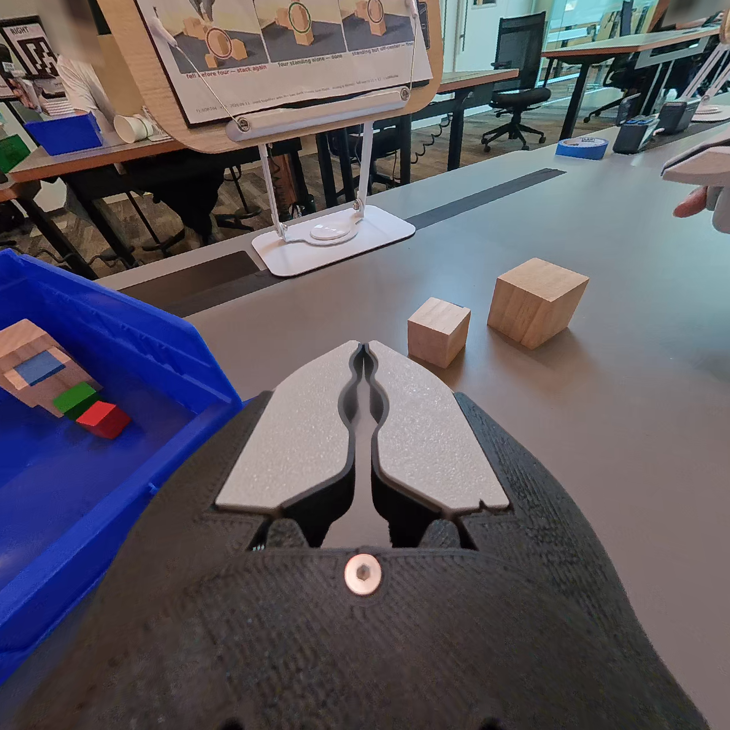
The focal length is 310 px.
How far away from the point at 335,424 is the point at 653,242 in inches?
19.30

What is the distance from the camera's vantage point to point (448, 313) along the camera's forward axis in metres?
0.255

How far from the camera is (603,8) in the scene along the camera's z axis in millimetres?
4268

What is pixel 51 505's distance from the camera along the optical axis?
20.9cm

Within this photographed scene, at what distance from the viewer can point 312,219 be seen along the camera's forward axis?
530 millimetres

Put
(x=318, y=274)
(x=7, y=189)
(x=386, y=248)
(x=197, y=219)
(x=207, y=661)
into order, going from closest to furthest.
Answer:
(x=207, y=661) → (x=318, y=274) → (x=386, y=248) → (x=7, y=189) → (x=197, y=219)

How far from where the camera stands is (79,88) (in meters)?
1.252

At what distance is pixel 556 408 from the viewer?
0.739ft

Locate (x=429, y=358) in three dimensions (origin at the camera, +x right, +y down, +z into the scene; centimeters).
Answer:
(5.6, -0.6, 26.6)

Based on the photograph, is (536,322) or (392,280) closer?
(536,322)

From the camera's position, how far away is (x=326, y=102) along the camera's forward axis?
1.096 feet

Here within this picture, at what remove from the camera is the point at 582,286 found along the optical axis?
9.78 inches

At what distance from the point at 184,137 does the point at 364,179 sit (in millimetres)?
246

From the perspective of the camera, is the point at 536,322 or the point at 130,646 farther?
the point at 536,322

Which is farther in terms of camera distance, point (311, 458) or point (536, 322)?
point (536, 322)

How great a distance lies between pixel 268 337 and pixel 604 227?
0.460 metres

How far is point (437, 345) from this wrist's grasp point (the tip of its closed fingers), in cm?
12.3

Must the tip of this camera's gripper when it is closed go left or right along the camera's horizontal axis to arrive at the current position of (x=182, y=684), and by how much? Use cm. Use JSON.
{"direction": "left", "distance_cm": 2.3}

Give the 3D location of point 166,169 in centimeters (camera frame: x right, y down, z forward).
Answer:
(-88.9, -87.4, 137.1)

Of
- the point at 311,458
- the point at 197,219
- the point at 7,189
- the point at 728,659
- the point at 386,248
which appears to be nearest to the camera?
the point at 311,458

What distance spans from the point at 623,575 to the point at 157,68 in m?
0.504

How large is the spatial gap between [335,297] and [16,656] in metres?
0.327

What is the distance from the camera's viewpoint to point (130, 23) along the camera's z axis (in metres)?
0.261

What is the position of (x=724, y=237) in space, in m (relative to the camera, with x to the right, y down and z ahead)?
(0.426, -0.151, 0.363)

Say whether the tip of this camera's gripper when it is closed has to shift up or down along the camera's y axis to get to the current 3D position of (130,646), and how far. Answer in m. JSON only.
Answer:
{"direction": "down", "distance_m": 0.047}

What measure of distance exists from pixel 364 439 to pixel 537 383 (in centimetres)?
14.4

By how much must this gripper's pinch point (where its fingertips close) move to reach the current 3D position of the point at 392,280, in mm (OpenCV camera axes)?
(33, -94, 228)
